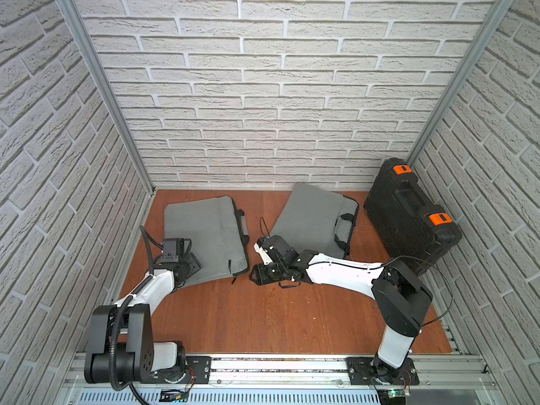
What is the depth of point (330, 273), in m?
0.58
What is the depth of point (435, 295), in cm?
96.2
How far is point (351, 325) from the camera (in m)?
0.84
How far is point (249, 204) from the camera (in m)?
1.18
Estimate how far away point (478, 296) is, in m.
0.79
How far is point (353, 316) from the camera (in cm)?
86.5
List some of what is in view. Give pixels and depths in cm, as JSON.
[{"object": "aluminium base rail", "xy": [296, 372], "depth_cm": 76.7}, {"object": "black tool case orange latches", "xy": [411, 227], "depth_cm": 85.5}]
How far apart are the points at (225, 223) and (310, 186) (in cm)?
46.6
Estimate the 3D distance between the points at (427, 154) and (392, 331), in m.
0.82
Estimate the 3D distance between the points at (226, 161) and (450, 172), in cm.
87.2
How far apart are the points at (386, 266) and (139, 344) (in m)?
0.47
